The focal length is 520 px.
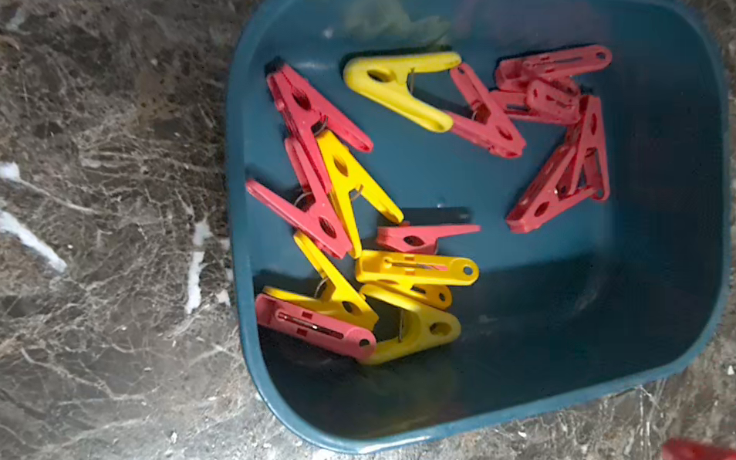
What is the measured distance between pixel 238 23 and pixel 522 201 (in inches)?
6.75

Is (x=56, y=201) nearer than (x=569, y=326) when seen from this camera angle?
Yes

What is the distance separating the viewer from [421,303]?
0.852 feet

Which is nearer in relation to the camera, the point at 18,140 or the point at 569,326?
the point at 18,140

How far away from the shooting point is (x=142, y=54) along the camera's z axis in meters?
0.213

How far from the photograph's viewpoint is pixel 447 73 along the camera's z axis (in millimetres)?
276

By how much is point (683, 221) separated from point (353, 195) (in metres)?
0.175

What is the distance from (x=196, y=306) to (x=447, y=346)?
0.416ft

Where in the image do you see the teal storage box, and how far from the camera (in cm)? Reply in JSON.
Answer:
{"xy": [588, 307], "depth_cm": 31.4}

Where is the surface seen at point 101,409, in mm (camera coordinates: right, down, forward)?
(-114, 71, 209)

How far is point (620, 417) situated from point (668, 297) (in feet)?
0.306

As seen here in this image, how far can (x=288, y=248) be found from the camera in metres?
0.240

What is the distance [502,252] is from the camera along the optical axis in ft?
0.968

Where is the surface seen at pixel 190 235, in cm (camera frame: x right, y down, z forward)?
(-8.0, 0.2, 22.4)

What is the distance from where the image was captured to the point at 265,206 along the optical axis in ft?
0.769

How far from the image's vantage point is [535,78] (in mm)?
284

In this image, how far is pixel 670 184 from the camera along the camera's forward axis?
29.5cm

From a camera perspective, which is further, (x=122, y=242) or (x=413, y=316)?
(x=413, y=316)
